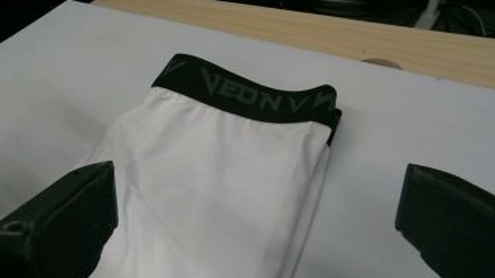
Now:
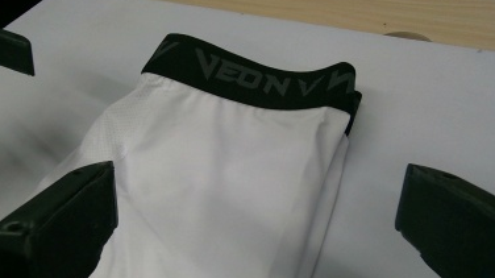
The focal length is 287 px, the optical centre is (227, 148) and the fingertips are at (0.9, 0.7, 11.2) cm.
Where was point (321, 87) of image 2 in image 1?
[308, 105]
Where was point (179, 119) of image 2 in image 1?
[186, 128]
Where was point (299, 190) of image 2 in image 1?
[288, 191]
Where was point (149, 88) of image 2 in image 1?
[159, 101]
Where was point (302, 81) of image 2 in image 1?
[291, 99]
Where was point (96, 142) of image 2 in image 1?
[111, 147]
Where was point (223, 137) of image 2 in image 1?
[223, 145]
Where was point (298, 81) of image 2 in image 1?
[288, 98]
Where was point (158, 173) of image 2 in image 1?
[166, 174]
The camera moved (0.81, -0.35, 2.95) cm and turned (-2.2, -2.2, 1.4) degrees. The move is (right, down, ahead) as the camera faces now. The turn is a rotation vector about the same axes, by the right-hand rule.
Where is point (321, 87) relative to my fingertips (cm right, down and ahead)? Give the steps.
Same point in image 1: (308, 105)
Lens distortion: small
With the camera's turn undone = (308, 105) rotated by (2.2, 2.2, -1.4) degrees = (319, 91)
Shift in y = 91 - 87 = 4 px, too small to triangulate
Estimated depth ~ 17.0 cm
Right of the camera = (x - centre x) * depth / focal length = (321 - 227) * 17.0 / 287 = 5.6 cm
Down from the camera = (y - centre y) * depth / focal length = (87 - 148) * 17.0 / 287 = -3.6 cm
Offset = (right, down, depth) - fingertips = (5.6, -3.6, 17.0) - (0.9, 0.7, 11.2) = (4.7, -4.3, 5.8) cm
Would closing now pinch that exact spot? no
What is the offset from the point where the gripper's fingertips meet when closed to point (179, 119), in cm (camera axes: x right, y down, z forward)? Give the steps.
Same point in image 1: (186, 128)
Lens distortion: small
With the camera's turn undone = (186, 128) rotated by (2.2, 2.2, -1.4) degrees = (196, 118)
Shift in x = 196 - 179 = 17 px
Pixels from centre = 196 - 227 = -31 px
Depth = (focal length * move right - pixels from centre * move ahead) / shift = (287 * 0.81 - (-31) * 2.95) / 17 = (232.47 - (-91.45)) / 17 = 323.92 / 17 = 19.1 cm
Right of the camera = (x - centre x) * depth / focal length = (179 - 227) * 19.1 / 287 = -3.2 cm
Down from the camera = (y - centre y) * depth / focal length = (119 - 148) * 19.1 / 287 = -1.9 cm
Offset = (right, down, depth) - fingertips = (-3.2, -1.9, 19.1) - (0.9, 0.7, 11.2) = (-4.1, -2.6, 7.9) cm
Would closing now pinch that exact spot? no
